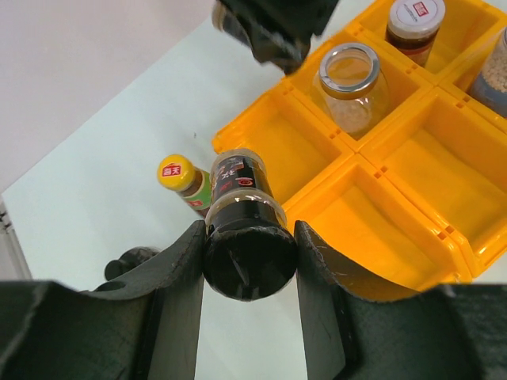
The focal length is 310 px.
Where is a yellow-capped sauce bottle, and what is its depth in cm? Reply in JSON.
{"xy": [178, 176], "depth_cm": 27.5}
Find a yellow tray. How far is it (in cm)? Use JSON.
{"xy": [407, 198], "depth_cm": 32.8}
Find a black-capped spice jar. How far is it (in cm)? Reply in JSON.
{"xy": [250, 252], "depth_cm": 11.8}
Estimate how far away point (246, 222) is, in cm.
12.0
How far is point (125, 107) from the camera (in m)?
0.571
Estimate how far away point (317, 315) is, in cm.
9.2
